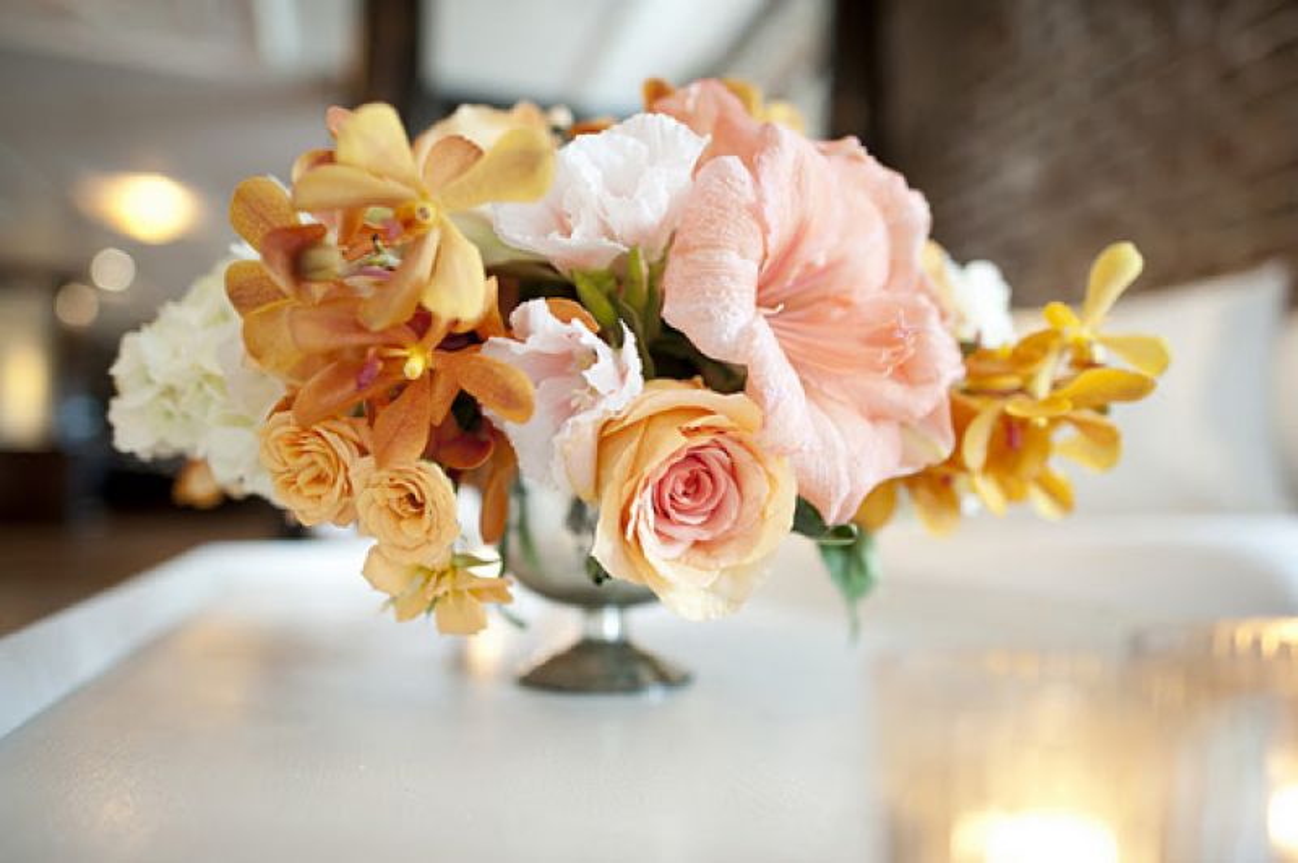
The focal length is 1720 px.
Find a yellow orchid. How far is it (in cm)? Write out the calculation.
Location: (1035, 409)
Endpoints: (863, 526), (1139, 270)
Apparent span = sqrt((1139 - 863)^2 + (526 - 270)^2) = 376 px
Real span ≈ 14.4 cm
Depth = focal length * real span / apparent span = 1720 * 14.4 / 376 = 65.9 cm
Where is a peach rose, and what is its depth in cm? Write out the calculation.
Location: (690, 498)
Endpoints: (674, 382), (706, 618)
Apparent span = sqrt((706 - 674)^2 + (618 - 382)^2) = 238 px
Real span ≈ 7.7 cm
Depth = focal length * real span / apparent span = 1720 * 7.7 / 238 = 55.6 cm
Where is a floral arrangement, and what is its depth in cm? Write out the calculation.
Location: (614, 347)
Endpoints: (127, 339), (1165, 364)
Apparent span = sqrt((1165 - 127)^2 + (364 - 339)^2) = 1038 px
Real span ≈ 34.9 cm
Depth = focal length * real span / apparent span = 1720 * 34.9 / 1038 = 57.8 cm
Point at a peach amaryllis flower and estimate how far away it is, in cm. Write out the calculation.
Location: (813, 299)
Endpoints: (713, 81), (894, 474)
Apparent span = sqrt((894 - 713)^2 + (474 - 81)^2) = 433 px
Real span ≈ 14.8 cm
Depth = focal length * real span / apparent span = 1720 * 14.8 / 433 = 58.8 cm
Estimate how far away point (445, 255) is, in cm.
52.5
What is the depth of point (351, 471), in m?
0.569
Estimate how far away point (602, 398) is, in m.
0.552
